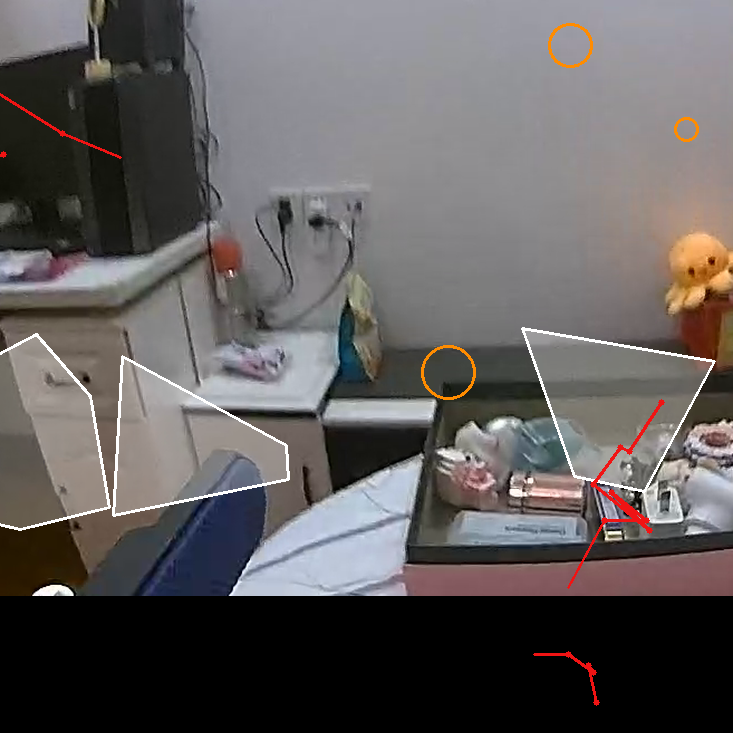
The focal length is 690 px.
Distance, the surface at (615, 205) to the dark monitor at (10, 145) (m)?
1.5
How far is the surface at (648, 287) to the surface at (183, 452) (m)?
1.1
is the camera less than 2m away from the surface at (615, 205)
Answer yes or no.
Yes.
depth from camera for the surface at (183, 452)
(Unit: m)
1.4
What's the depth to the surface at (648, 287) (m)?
1.5
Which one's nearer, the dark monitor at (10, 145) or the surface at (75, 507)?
surface at (75, 507)
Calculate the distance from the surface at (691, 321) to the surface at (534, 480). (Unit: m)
1.2
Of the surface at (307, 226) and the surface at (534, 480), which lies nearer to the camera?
surface at (534, 480)
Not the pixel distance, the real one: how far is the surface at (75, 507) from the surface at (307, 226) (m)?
0.8
